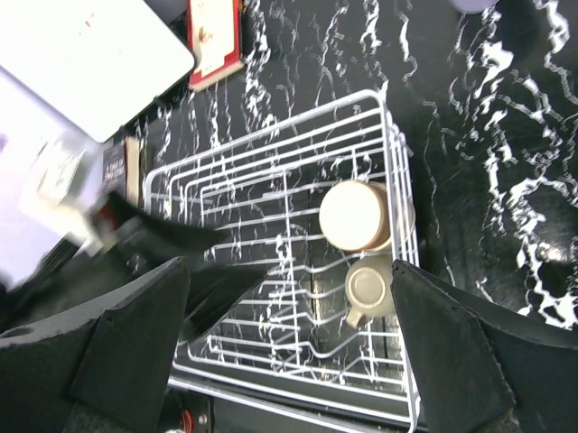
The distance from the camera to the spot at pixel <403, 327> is 13.1 cm.
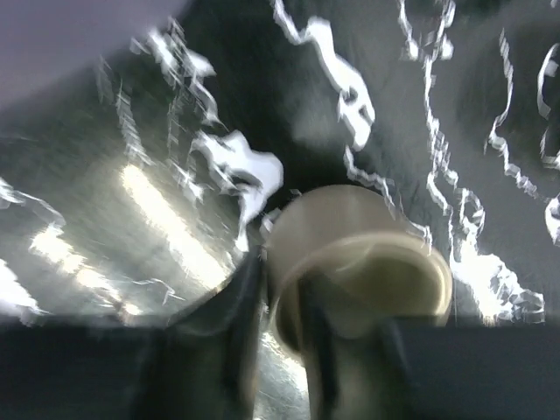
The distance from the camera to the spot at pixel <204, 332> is 6.4 cm.
